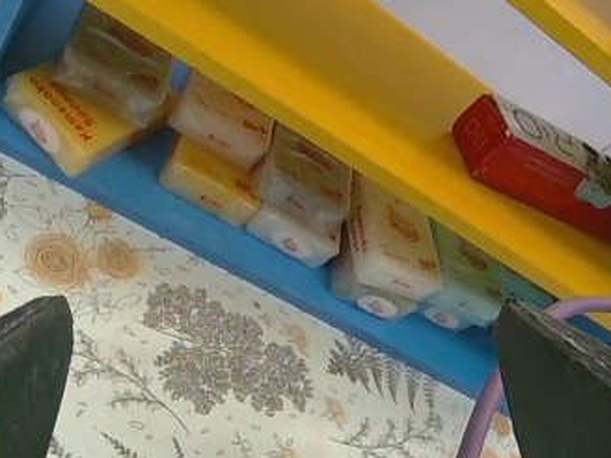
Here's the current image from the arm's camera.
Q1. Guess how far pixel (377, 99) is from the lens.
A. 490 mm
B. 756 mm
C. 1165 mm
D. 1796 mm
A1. A

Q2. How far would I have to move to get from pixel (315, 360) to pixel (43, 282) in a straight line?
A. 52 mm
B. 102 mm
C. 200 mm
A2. C

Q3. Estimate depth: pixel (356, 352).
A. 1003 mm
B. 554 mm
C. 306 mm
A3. B

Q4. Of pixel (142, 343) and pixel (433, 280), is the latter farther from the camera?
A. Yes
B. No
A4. A

